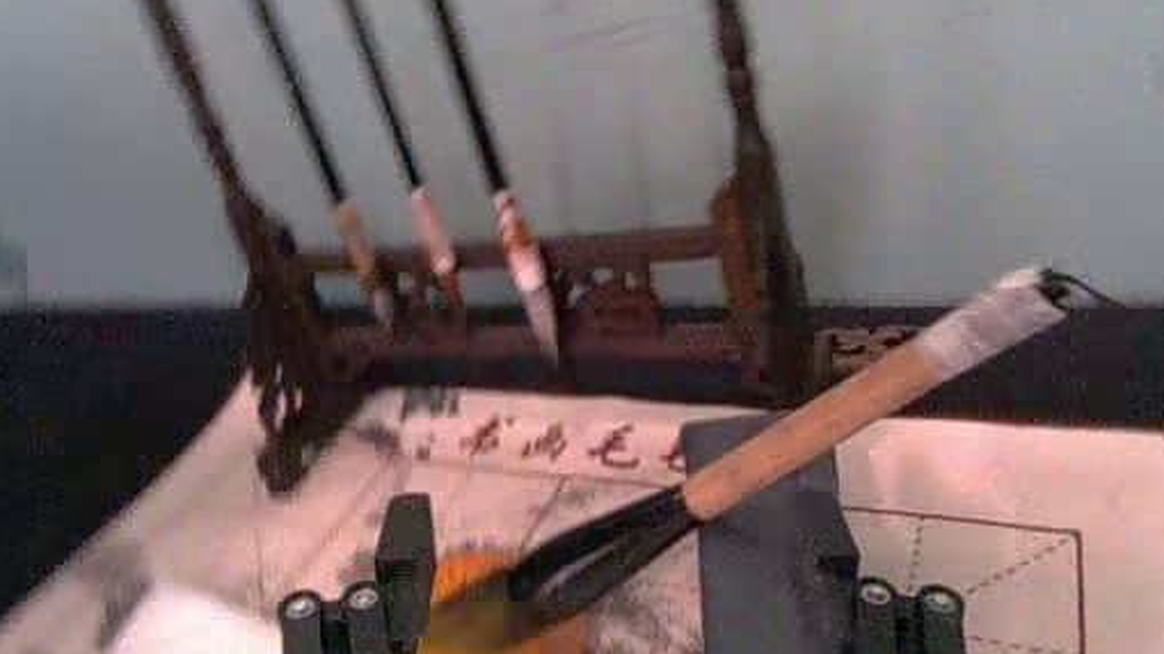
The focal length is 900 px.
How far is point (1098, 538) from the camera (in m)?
0.299
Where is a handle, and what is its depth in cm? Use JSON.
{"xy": [1016, 309], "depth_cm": 21.1}
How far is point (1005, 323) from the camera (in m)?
0.212
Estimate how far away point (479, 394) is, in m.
0.481
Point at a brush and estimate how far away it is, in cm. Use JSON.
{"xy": [508, 607], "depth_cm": 28.9}
